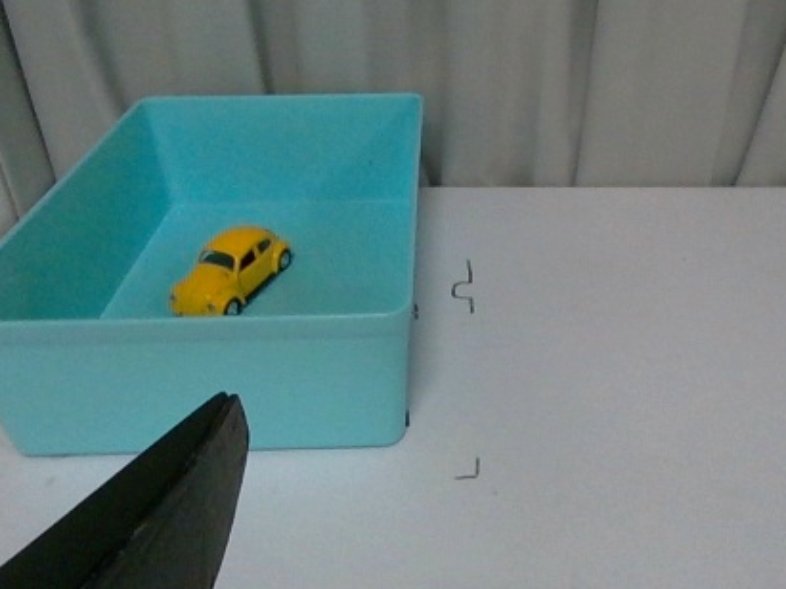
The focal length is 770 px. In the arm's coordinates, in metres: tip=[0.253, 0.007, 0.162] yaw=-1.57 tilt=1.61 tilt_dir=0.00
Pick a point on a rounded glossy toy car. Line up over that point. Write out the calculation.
Rounded glossy toy car: pixel (241, 257)
Spot straight below the gripper: below the image
Offset right in the image ≈ -0.160 m
Offset up in the image ≈ 0.372 m
Image right, in the arm's axes = (cos(yaw), sin(yaw)) = (cos(-1.57), sin(-1.57)) = (0.001, -1.000)
Image up, in the arm's axes = (-sin(yaw), cos(yaw)) = (1.000, 0.001)
Move = offset right × image right + offset up × image up = -0.160 × (0.001, -1.000) + 0.372 × (1.000, 0.001) = (0.372, 0.160) m
Goal = tip + move = (0.253, 0.007) + (0.372, 0.160) = (0.625, 0.167) m
Distance to move = √(0.372² + 0.160²) = 0.405 m
Lined up already (within 0.02 m)? 0.405 ≥ 0.02, so no
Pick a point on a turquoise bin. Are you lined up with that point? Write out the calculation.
Turquoise bin: pixel (25, 303)
Spot straight below the gripper: below the image
Offset right in the image ≈ -0.262 m
Offset up in the image ≈ 0.292 m
Image right, in the arm's axes = (cos(yaw), sin(yaw)) = (cos(-1.57), sin(-1.57)) = (0.001, -1.000)
Image up, in the arm's axes = (-sin(yaw), cos(yaw)) = (1.000, 0.001)
Move = offset right × image right + offset up × image up = -0.262 × (0.001, -1.000) + 0.292 × (1.000, 0.001) = (0.292, 0.262) m
Goal = tip + move = (0.253, 0.007) + (0.292, 0.262) = (0.545, 0.269) m
Distance to move = √(0.292² + 0.262²) = 0.392 m
Lined up (within 0.02 m)? 0.392 ≥ 0.02, so no
